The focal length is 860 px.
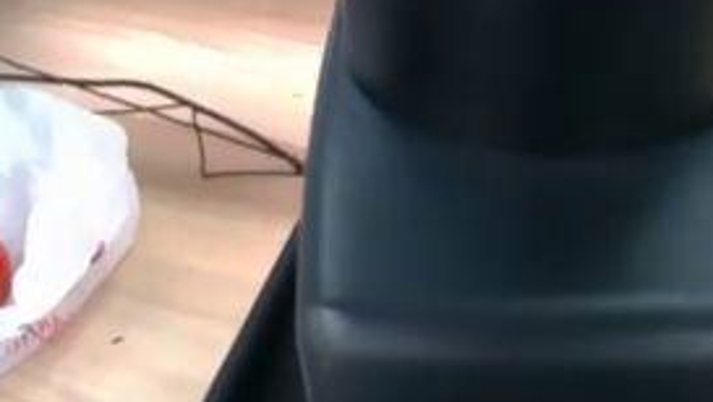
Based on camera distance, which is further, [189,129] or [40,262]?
[189,129]

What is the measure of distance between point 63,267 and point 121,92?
40.8 cm

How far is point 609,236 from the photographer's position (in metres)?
0.056

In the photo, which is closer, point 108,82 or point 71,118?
point 71,118

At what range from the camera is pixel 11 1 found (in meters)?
0.842

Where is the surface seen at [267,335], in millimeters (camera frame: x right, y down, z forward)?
(-9, 15, 94)

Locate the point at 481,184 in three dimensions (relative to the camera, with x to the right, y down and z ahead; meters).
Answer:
(0.009, -0.001, 0.060)

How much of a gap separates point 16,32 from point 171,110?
19.4 centimetres

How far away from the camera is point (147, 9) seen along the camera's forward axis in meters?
0.767

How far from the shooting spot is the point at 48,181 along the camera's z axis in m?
0.459

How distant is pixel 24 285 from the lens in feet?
1.319

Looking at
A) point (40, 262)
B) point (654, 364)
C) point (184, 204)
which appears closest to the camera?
point (654, 364)

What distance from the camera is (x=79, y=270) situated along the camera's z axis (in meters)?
0.439

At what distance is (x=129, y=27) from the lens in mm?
784

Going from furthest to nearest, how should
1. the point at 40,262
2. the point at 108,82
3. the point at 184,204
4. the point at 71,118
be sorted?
1. the point at 108,82
2. the point at 184,204
3. the point at 71,118
4. the point at 40,262

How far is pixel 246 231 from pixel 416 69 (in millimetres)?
523

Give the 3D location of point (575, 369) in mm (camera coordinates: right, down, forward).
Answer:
(14, 10, 52)

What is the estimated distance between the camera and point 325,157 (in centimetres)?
6.5

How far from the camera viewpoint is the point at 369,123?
0.066 meters

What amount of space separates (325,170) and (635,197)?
2.2cm
